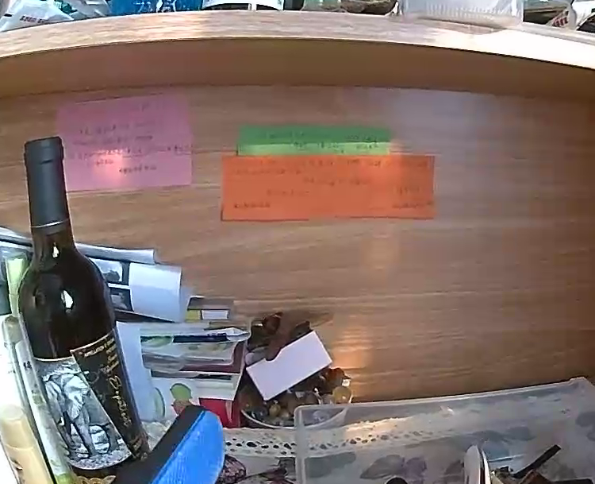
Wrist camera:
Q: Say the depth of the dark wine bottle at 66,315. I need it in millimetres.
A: 285 mm
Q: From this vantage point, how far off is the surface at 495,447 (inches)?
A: 15.3 in
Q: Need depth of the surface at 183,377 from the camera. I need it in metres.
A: 0.372 m
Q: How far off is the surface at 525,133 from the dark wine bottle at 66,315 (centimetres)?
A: 44.6 cm
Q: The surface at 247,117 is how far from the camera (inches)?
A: 17.5 in
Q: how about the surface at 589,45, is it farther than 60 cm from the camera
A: nope
